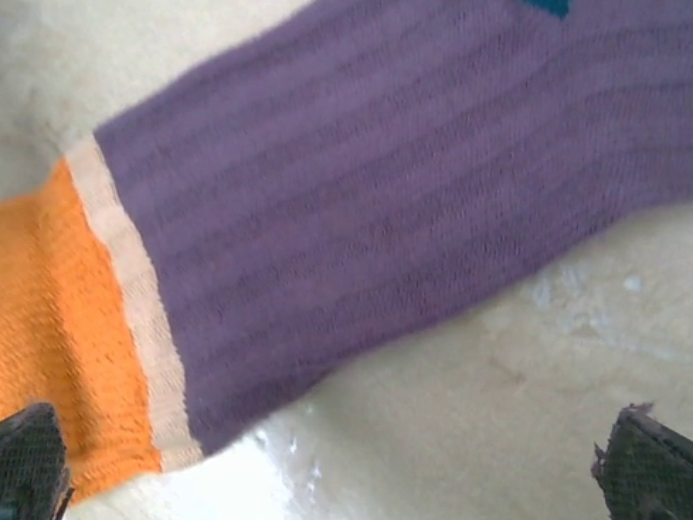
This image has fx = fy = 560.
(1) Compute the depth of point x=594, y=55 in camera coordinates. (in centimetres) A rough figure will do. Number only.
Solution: 13
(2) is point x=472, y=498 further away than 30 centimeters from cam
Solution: Nope.
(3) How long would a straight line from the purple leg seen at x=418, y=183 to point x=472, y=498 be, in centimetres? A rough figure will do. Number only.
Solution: 7
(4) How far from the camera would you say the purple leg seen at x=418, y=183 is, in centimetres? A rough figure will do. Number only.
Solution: 14
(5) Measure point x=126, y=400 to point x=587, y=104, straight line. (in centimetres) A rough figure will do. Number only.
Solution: 14
